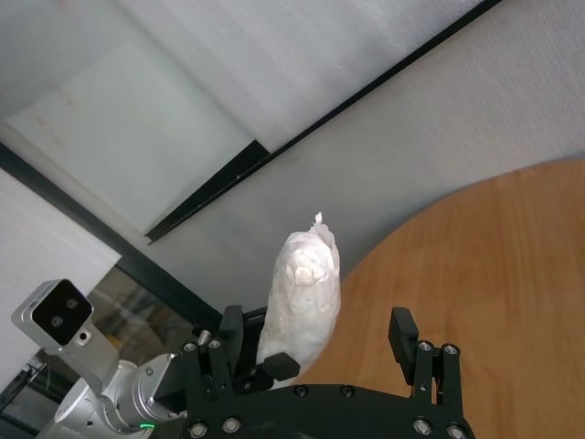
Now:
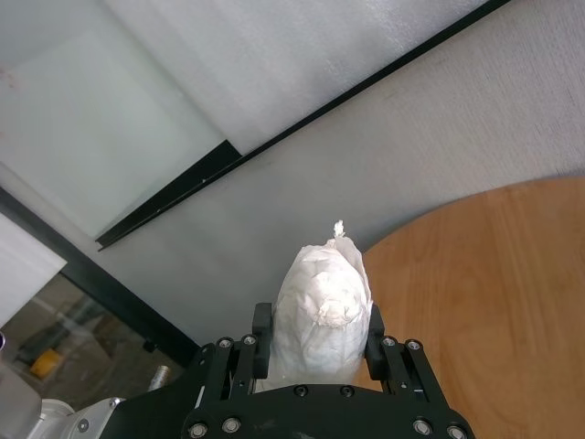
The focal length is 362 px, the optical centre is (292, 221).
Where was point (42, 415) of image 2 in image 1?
[120, 366]
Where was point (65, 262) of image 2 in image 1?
[120, 255]
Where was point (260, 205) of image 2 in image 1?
[290, 197]
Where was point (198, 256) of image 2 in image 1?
[237, 246]
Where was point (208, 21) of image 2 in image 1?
[232, 37]
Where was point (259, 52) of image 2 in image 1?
[278, 62]
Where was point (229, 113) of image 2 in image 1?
[256, 116]
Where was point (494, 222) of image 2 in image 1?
[501, 205]
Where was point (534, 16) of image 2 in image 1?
[523, 14]
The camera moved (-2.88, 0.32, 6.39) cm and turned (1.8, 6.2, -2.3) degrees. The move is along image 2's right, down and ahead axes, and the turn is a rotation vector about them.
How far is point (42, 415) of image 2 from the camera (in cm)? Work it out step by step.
Match in image 1: (120, 366)
Lens distortion: small
With the camera's turn undone = (120, 366) rotated by (-1.8, -6.2, 2.3) degrees = (60, 380)
Shift in y = 380 - 415 = -35 px
Pixels from centre = 380 - 221 = 159 px
Depth = (focal length * move down - pixels from centre * move ahead) / shift = (362 * 0.32 - 159 * 6.39) / (-35) = (115.84 - 1016.01) / (-35) = -900.17 / (-35) = 25.7 cm
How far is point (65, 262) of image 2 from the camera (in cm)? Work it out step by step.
Match in image 1: (120, 255)
Lens distortion: small
With the camera's turn undone = (120, 255) rotated by (-1.8, -6.2, 2.3) degrees = (67, 261)
Shift in x = 67 - 65 = 2 px, too small to triangulate
Depth ~ 189.0 cm
